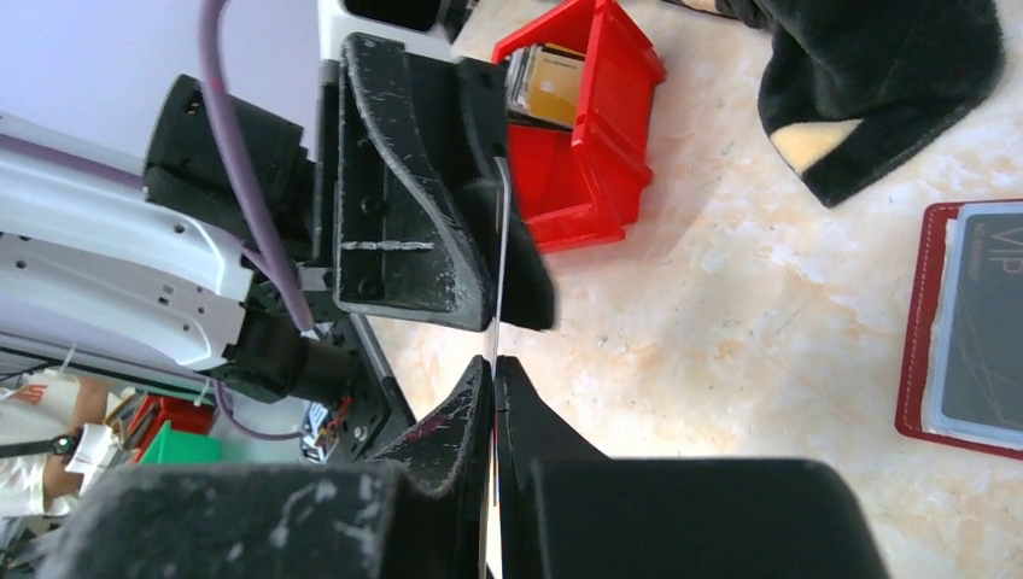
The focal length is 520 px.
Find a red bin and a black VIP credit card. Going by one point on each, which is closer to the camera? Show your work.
Red bin: at (606, 157), depth ~ 32.7 cm
Black VIP credit card: at (978, 356), depth ~ 19.8 cm
Compare the depths: 19.8 < 32.7
Closer to the camera: black VIP credit card
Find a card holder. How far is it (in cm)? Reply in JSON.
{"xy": [942, 211], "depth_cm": 22.7}
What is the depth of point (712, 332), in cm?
29.2
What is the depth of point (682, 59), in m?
0.384
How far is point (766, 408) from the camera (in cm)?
25.7
